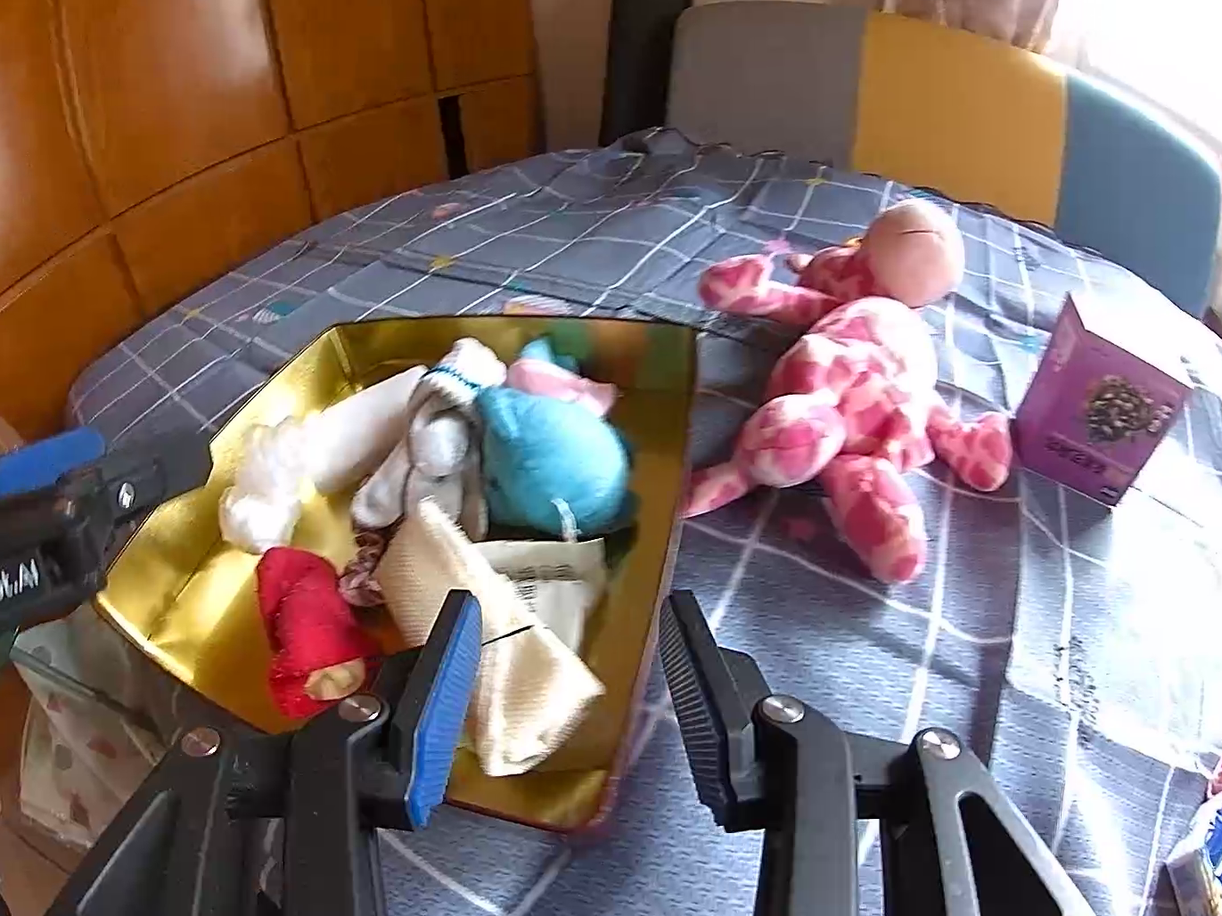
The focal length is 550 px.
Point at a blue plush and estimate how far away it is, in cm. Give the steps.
Position in the image: (544, 448)
Edge pixels: (482, 460), (628, 463)
Size in pixels = √((628 − 482)² + (463 − 460)²) = 146 px
Real size ≈ 6.5 cm
Depth = focal length × real size ÷ size in pixels = 550 × 6.5 ÷ 146 = 24.5 cm
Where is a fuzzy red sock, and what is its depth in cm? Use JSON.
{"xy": [321, 650], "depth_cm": 19.9}
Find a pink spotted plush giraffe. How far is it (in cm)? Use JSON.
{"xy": [860, 311], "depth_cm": 26.2}
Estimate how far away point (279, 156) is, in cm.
78.7
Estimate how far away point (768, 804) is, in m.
0.064
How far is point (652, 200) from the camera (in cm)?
63.5
